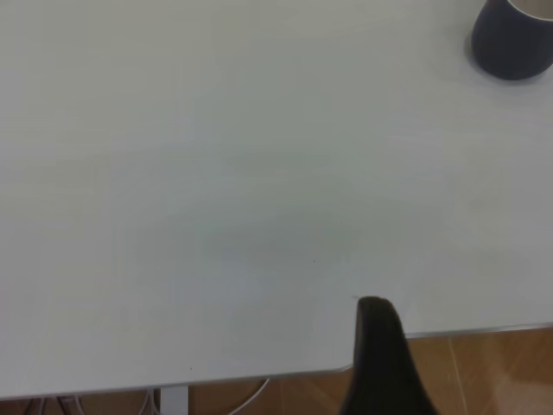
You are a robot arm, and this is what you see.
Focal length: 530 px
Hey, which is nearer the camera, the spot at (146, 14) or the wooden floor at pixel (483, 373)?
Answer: The spot at (146, 14).
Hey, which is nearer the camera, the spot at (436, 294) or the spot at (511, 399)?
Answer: The spot at (436, 294).
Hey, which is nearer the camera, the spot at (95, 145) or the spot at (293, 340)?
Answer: The spot at (293, 340).
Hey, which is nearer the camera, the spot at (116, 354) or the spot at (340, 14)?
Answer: The spot at (116, 354).
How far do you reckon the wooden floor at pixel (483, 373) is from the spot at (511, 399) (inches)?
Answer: Approx. 3in.
